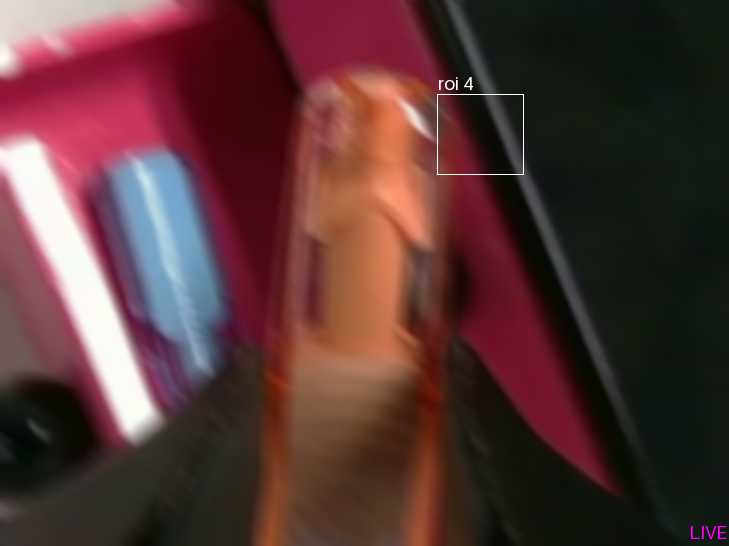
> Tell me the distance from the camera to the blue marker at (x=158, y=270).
265 mm.
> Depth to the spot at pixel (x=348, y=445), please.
138 mm.
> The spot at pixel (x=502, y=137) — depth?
203 mm.
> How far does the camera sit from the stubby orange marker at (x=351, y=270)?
143 mm.
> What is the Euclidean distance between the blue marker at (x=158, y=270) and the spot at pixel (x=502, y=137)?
105 mm.
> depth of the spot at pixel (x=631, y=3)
227 mm.
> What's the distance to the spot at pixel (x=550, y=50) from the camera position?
212 mm.
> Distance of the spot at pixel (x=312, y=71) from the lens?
242 mm.
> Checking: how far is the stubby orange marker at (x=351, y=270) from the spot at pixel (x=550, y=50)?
93 mm.
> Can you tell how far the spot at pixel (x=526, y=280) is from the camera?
207 mm.
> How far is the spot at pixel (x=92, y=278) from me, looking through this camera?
263 mm.
